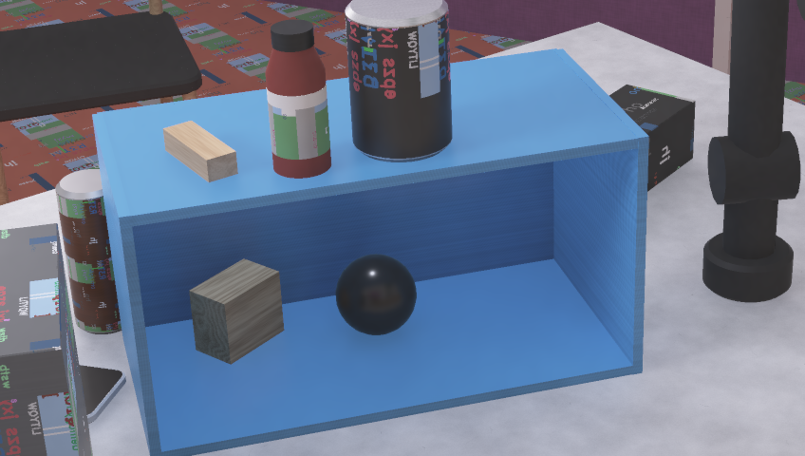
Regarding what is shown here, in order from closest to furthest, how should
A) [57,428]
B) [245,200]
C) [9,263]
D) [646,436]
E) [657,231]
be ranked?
[57,428] → [9,263] → [245,200] → [646,436] → [657,231]

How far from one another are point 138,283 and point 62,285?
94 millimetres

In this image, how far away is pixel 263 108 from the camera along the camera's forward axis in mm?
1323

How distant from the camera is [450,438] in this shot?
1271mm

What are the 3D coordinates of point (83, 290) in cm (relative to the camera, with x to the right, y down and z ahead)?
(-26.7, 5.2, 140.7)

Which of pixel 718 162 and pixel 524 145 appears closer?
pixel 524 145

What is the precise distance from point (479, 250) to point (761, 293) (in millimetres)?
244

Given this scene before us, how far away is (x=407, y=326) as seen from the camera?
1404 mm

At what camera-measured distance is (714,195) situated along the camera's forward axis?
1423 millimetres

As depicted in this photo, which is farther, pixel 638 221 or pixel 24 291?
pixel 638 221

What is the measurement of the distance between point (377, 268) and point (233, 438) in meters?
0.19

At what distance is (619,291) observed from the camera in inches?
52.71

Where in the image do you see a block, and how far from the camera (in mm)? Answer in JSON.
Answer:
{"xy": [200, 151], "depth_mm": 1213}

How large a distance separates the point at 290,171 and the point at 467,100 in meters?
0.18

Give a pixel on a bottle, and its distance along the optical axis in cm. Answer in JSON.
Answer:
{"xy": [297, 102], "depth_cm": 118.1}

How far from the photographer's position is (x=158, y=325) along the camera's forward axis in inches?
56.02

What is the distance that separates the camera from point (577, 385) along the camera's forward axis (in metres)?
1.33

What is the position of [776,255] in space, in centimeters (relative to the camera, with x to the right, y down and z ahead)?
(31.7, 2.3, 143.1)

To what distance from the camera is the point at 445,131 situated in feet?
4.03
